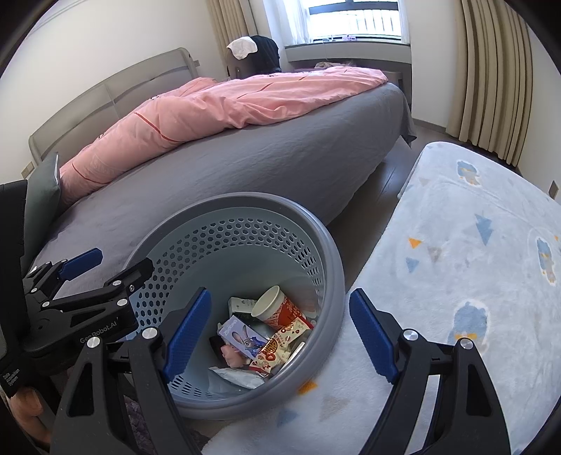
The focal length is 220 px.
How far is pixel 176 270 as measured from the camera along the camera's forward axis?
0.302 m

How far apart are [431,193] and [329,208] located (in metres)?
0.314

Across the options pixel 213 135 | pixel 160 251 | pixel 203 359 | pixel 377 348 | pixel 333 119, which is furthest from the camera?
pixel 333 119

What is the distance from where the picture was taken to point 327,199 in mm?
523

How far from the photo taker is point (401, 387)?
44 millimetres

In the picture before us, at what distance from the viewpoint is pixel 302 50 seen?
172.3 cm

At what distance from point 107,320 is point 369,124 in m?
0.721

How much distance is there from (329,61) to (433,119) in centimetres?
122.3

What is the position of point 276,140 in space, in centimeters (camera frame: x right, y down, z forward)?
(-1.0, -18.1, 38.9)

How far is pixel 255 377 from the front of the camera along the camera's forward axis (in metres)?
0.286

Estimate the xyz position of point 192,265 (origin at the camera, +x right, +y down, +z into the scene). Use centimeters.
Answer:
(-14.2, 5.0, 32.2)

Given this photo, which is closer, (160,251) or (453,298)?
(453,298)

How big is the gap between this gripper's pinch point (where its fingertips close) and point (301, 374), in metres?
0.061

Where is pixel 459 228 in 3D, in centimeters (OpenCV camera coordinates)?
(21.5, -0.7, 19.4)

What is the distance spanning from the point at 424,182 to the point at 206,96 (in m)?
0.453

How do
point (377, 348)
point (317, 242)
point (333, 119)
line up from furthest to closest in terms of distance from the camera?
point (333, 119)
point (317, 242)
point (377, 348)

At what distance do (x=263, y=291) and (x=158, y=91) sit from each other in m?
2.204

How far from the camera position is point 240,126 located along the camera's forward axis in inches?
16.23

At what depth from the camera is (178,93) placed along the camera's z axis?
135.5 centimetres

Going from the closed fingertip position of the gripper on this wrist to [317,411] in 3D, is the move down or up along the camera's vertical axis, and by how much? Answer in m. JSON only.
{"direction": "down", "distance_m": 0.092}

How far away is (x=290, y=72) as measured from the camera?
1.980 metres

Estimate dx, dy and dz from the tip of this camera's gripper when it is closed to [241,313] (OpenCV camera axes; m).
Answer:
(-0.075, 0.112, 0.249)

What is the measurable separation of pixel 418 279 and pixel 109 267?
38.4 centimetres

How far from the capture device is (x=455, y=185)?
0.245m

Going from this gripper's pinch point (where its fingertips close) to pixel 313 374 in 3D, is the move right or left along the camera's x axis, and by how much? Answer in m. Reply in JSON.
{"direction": "right", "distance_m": 0.023}

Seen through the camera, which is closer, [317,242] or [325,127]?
[317,242]
